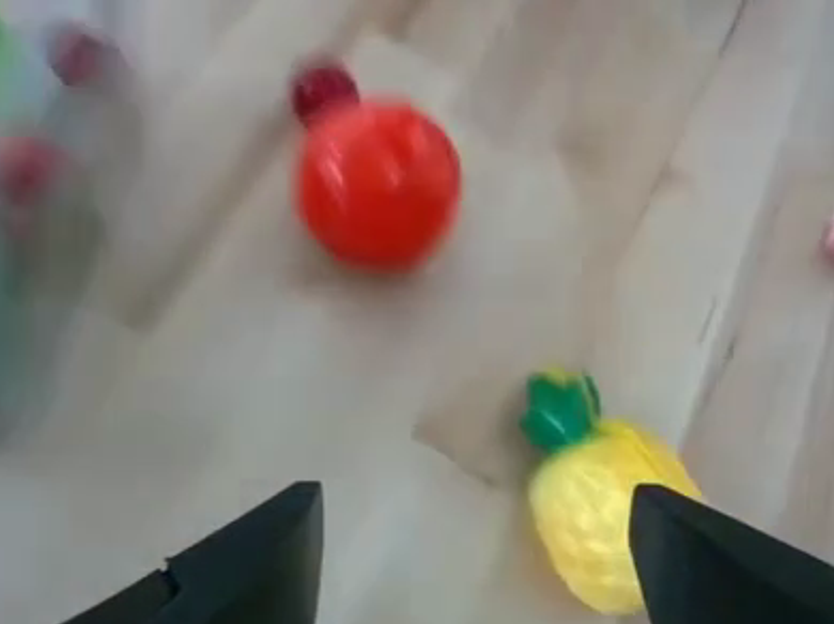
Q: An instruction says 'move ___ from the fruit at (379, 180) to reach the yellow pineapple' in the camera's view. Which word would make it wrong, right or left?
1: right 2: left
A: 2
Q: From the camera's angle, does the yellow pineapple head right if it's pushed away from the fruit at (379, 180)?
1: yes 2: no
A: 1
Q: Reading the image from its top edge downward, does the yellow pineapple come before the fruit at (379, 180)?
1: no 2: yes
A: 1
